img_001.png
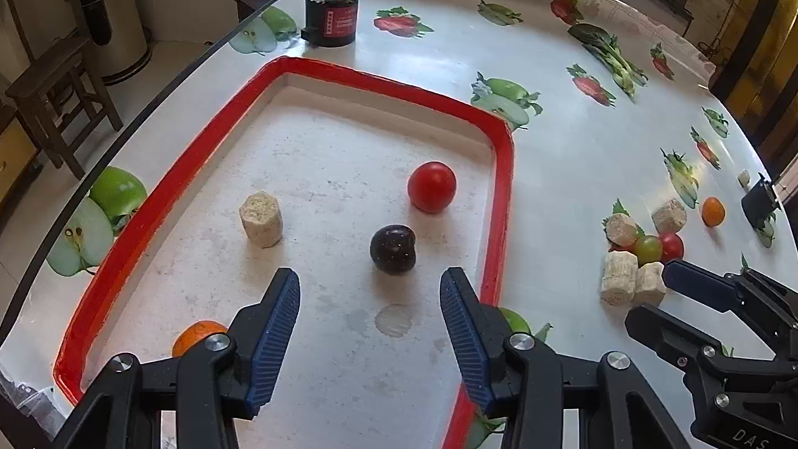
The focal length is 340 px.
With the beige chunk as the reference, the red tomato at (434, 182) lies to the right in the picture.
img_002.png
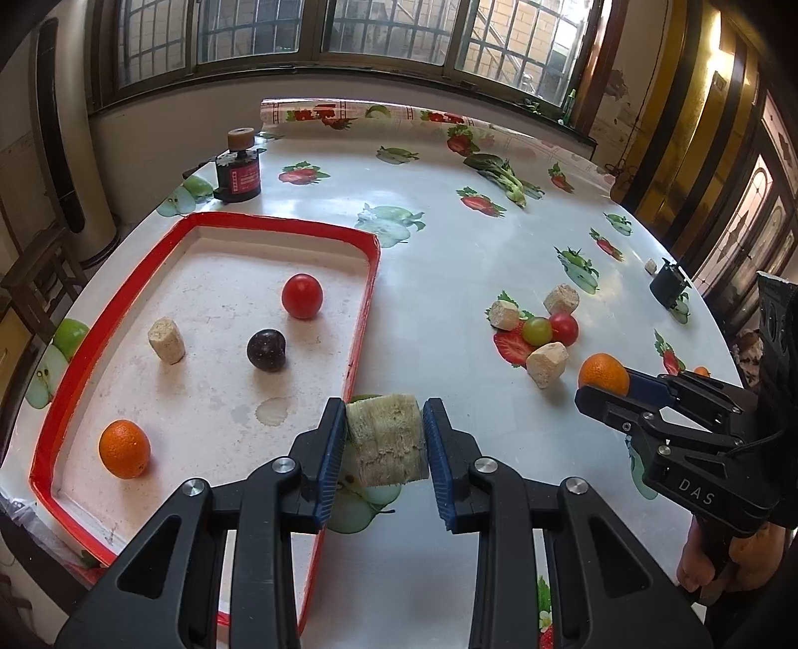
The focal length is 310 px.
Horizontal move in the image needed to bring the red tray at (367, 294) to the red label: left.
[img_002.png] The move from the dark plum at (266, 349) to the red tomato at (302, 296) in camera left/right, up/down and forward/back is 17 millimetres right, 36 millimetres up and 28 millimetres forward.
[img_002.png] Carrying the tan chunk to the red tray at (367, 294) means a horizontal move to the right in the frame.
